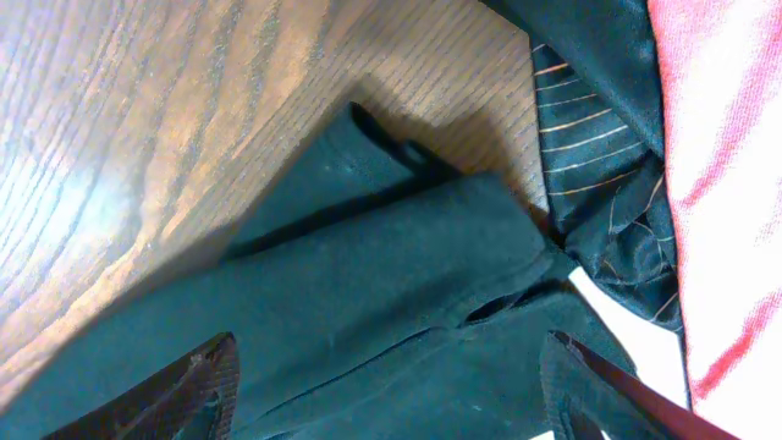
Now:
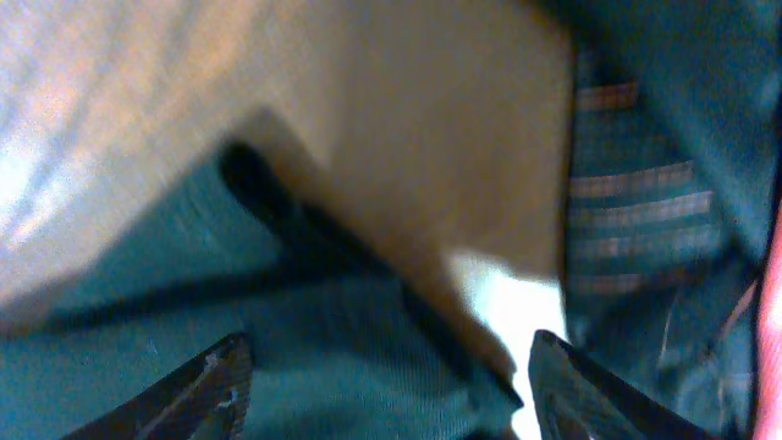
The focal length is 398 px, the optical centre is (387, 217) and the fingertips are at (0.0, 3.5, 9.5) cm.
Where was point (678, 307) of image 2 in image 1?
[618, 196]
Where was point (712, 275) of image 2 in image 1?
[637, 172]
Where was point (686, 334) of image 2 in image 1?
[623, 213]
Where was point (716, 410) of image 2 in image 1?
[658, 261]
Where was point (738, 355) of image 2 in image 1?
[662, 221]
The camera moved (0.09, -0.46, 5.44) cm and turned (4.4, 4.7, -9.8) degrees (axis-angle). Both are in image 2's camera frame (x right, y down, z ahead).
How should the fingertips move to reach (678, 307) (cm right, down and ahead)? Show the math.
Same point in image 1: (618, 196)
Lens distortion: small
Corrected for the turn = (618, 196) rotated by (-4.4, -4.7, 9.8) degrees = (575, 262)
Shift in x = 575 - 678 = -103 px
Pixels from centre = 575 - 387 = 188 px
Depth = (focal length × move right - pixels from centre × move ahead) / shift = (398 × 0.09 - 188 × 5.44) / (-103) = (35.82 - 1022.72) / (-103) = -986.9 / (-103) = 9.6 cm
Right of the camera = (x - centre x) × depth / focal length = (678 - 387) × 9.6 / 398 = 7.0 cm
Down from the camera = (y - centre y) × depth / focal length = (307 - 217) × 9.6 / 398 = 2.2 cm
From the fingertips = (right, down, depth) - fingertips = (7.0, 2.2, 9.6) - (0.0, 3.5, 9.5) = (7.0, -1.3, 0.1) cm
Between the fingers? no
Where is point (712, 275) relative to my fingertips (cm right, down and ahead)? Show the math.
Same point in image 1: (637, 172)
Lens distortion: small
Corrected for the turn = (637, 172) rotated by (-4.4, -4.7, 9.8) degrees = (595, 242)
Shift in x = 595 - 712 = -117 px
Pixels from centre = 595 - 387 = 208 px
Depth = (focal length × move right - pixels from centre × move ahead) / shift = (398 × 0.09 - 208 × 5.44) / (-117) = (35.82 - 1131.52) / (-117) = -1095.7 / (-117) = 9.4 cm
Right of the camera = (x - centre x) × depth / focal length = (712 - 387) × 9.4 / 398 = 7.7 cm
Down from the camera = (y - centre y) × depth / focal length = (275 - 217) × 9.4 / 398 = 1.4 cm
From the fingertips = (right, down, depth) - fingertips = (7.7, 1.4, 9.4) - (0.0, 3.5, 9.5) = (7.7, -2.1, -0.1) cm
Between the fingers? no
